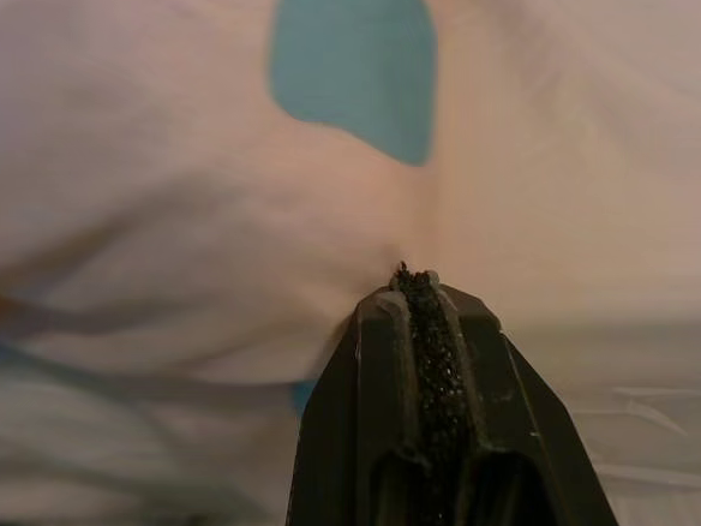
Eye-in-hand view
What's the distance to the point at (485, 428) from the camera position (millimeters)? 60mm
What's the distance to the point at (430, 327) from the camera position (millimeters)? 80mm
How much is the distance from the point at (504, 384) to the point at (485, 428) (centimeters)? 0.9cm
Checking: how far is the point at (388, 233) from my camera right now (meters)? 0.101m
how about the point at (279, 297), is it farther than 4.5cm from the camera yes
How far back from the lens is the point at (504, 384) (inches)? 2.7in
